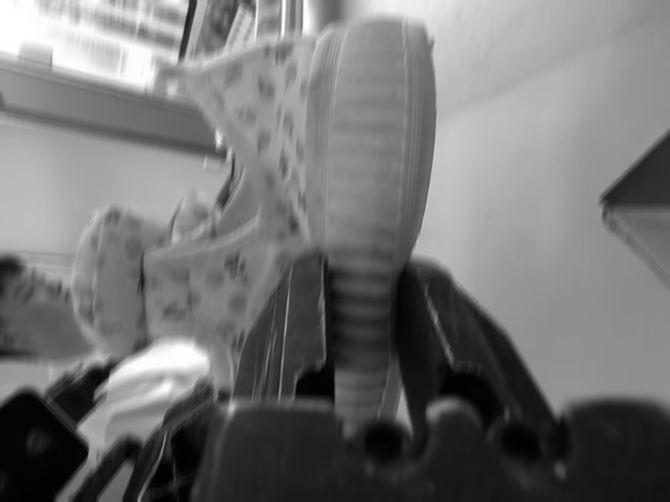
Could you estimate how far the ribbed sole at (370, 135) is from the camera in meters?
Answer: 0.082
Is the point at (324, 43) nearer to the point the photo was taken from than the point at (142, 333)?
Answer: Yes.
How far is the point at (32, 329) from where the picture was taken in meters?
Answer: 0.879
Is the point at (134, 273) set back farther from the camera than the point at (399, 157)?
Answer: Yes.
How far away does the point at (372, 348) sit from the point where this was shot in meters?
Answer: 0.089
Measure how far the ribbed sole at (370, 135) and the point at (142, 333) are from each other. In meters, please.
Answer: 0.116
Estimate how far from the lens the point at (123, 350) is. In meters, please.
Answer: 0.152
